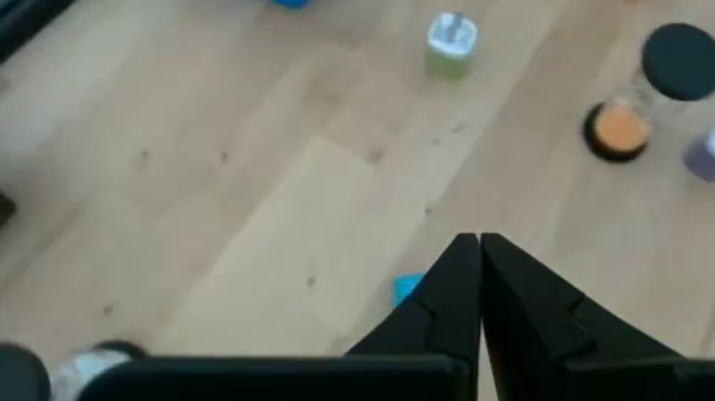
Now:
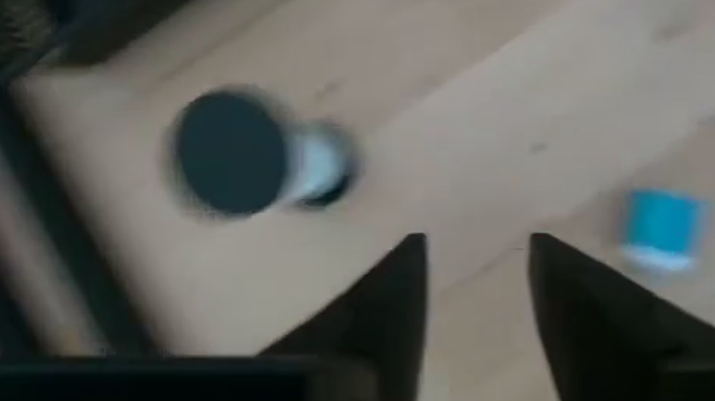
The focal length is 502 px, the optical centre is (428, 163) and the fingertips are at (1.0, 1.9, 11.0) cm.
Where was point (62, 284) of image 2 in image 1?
out of view
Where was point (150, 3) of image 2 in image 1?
out of view
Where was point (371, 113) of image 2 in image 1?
[155, 315]
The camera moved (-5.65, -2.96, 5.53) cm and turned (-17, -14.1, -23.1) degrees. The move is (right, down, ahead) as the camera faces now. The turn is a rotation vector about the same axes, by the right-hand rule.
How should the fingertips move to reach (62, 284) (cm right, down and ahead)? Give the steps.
Match in image 1: out of view, so can't triangulate
Depth ~ 26.3 cm
Right of the camera ~ -19.4 cm
Down from the camera ~ 6.5 cm
From the fingertips = (right, down, depth) - fingertips = (-19.4, 6.5, 26.3) - (1.0, 1.9, 11.0) = (-20.4, 4.6, 15.3) cm
If I closed now, would that point be between the fingertips? no
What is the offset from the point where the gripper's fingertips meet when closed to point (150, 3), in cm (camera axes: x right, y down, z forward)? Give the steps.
Match in image 1: out of view, so can't triangulate
Depth ~ 24.9 cm
Right of the camera = (x - centre x) * depth / focal length = (150 - 428) * 24.9 / 502 = -13.8 cm
Down from the camera = (y - centre y) * depth / focal length = (3 - 163) * 24.9 / 502 = -7.9 cm
From the fingertips = (right, down, depth) - fingertips = (-13.8, -7.9, 24.9) - (1.0, 1.9, 11.0) = (-14.8, -9.8, 13.9) cm
If I closed now, would that point be between the fingertips? no
